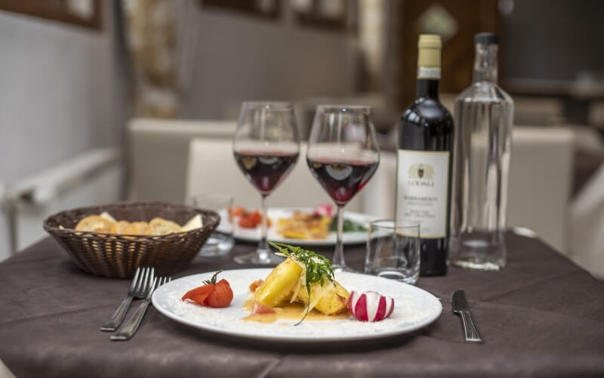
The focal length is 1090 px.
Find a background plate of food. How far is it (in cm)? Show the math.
Position in the image: (298, 224)
Endpoints: (218, 226), (368, 226)
Size in the image = 368 − 218 = 150 px
Actual size ≈ 22.6 cm
Depth = focal length × actual size ÷ size in the image = 1090 × 22.6 ÷ 150 = 164.2 cm
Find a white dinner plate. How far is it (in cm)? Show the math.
Position in the image: (309, 329)
Endpoints: (155, 305), (440, 311)
Size in the image = √((440 − 155)² + (311 − 305)²) = 285 px
Actual size ≈ 30.6 cm
Depth = focal length × actual size ÷ size in the image = 1090 × 30.6 ÷ 285 = 117.0 cm
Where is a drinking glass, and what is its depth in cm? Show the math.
Position in the image: (343, 158)
Endpoints: (340, 270), (343, 105)
Size in the image = √((343 − 340)² + (270 − 105)²) = 165 px
Actual size ≈ 21.4 cm
Depth = focal length × actual size ÷ size in the image = 1090 × 21.4 ÷ 165 = 141.4 cm
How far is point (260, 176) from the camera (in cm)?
151.2
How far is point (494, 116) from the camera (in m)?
1.49
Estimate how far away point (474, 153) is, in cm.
149.8
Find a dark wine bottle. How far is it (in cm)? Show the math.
Position in the image: (427, 161)
Endpoints: (425, 34), (427, 274)
Size in the image = √((427 − 425)² + (274 − 34)²) = 240 px
Actual size ≈ 30.8 cm
Depth = focal length × actual size ÷ size in the image = 1090 × 30.8 ÷ 240 = 139.9 cm
